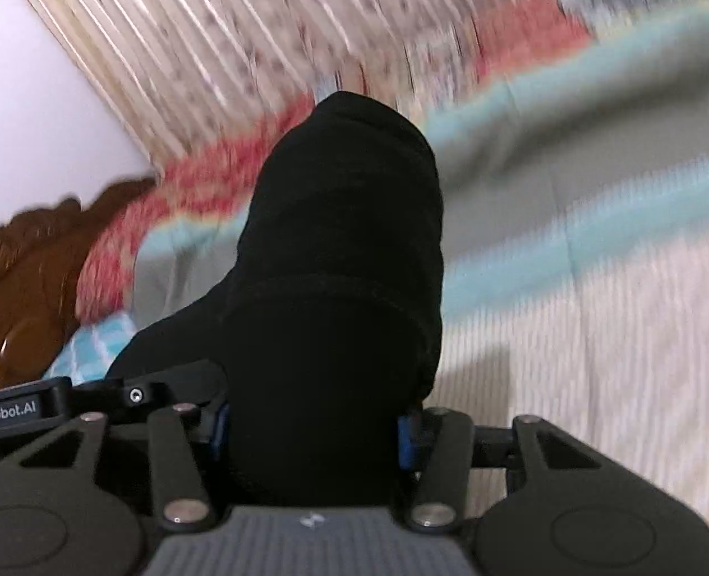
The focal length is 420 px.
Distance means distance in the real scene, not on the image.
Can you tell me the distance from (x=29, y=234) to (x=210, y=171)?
619 mm

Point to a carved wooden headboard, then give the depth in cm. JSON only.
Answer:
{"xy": [10, 279], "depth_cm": 89.7}

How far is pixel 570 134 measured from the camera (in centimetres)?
48.9

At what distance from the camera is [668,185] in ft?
1.193

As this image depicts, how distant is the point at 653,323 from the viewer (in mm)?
273

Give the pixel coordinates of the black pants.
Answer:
(341, 245)

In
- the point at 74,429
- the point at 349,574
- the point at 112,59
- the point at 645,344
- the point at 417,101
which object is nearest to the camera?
the point at 349,574

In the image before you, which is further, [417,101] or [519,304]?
[417,101]

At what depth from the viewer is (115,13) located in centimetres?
111.1

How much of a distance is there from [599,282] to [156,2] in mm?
1528

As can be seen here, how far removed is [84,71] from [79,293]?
3.263 feet

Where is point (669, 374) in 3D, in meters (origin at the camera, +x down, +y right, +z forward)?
(0.059, 0.225, 0.230)

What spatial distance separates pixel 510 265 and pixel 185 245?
2.358 ft

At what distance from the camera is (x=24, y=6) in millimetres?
1004

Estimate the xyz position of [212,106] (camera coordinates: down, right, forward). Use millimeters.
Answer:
(-644, -488, 1322)

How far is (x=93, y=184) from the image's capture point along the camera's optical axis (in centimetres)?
136.3

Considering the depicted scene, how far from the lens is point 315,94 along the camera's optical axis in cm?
121.6

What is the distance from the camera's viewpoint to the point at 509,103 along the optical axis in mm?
576

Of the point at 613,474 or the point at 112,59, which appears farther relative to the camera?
the point at 112,59
